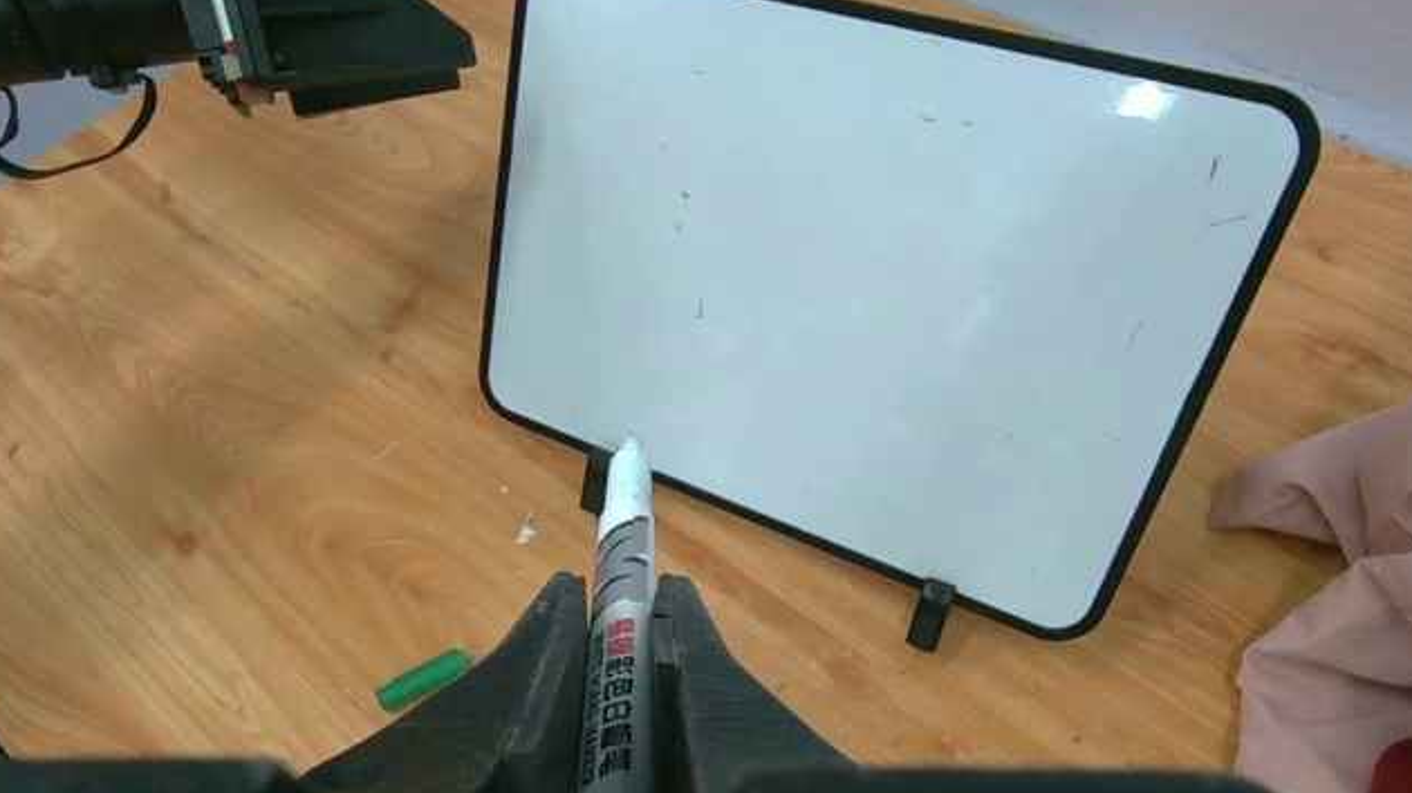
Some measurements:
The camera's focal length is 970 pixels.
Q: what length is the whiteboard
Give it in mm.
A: around 294 mm
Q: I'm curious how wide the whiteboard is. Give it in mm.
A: around 207 mm
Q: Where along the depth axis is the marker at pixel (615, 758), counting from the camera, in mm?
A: around 105 mm
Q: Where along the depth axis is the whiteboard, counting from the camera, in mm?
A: around 358 mm
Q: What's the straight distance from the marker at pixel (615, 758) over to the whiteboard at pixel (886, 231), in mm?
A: around 294 mm
